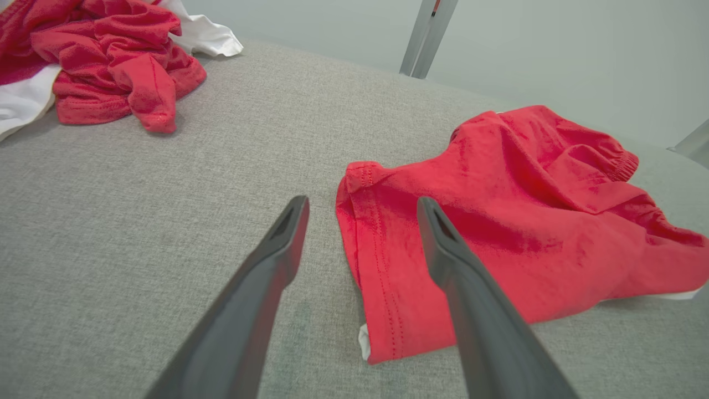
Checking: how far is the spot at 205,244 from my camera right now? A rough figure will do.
168 millimeters
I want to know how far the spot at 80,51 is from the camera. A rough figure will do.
196 millimeters
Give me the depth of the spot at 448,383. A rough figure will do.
150 millimeters
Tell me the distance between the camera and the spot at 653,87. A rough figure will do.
712 millimeters
